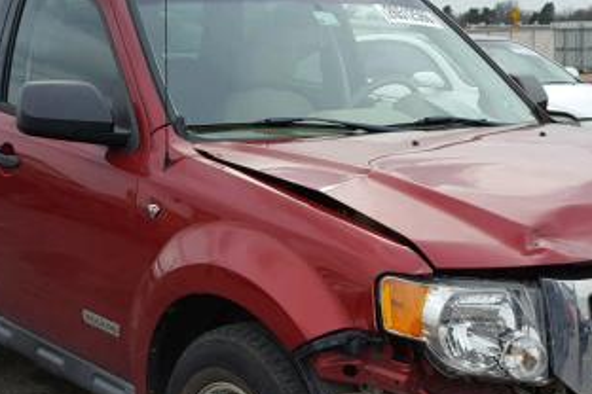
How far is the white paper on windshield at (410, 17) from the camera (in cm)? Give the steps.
Edges: (380, 14), (440, 19)
Actual span ~ 24.1 cm
Apparent span = sqrt((440 - 380)**2 + (19 - 14)**2) = 60 px
Focal length ~ 1150 px
Distance = focal length * actual span / apparent span = 1150 * 24.1 / 60 = 461.9 cm
